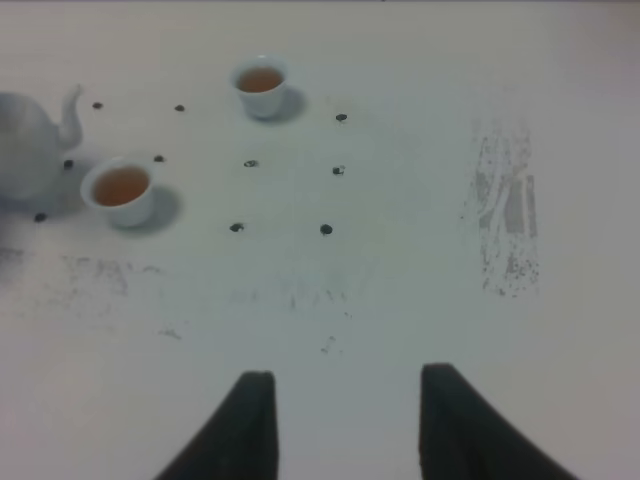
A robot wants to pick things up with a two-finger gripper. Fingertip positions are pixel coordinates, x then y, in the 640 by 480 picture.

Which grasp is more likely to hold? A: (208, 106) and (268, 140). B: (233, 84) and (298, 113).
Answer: B

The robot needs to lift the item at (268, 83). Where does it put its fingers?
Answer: [[227, 100], [298, 92]]

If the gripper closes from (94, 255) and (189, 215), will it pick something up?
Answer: No

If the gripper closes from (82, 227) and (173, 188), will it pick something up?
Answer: Yes

